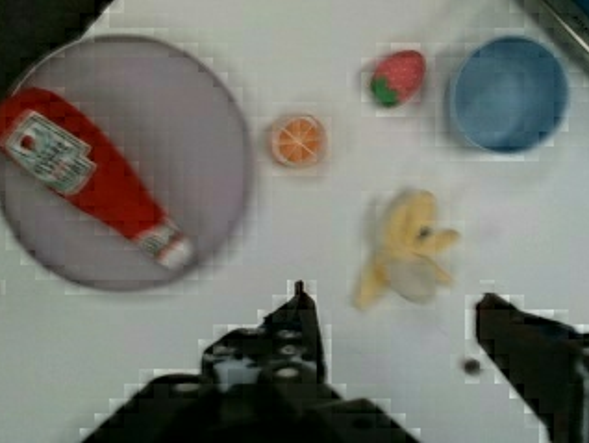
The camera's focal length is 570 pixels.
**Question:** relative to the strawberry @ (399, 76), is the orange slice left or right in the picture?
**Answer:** left

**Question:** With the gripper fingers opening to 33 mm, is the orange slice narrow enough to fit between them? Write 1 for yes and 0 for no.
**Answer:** 0

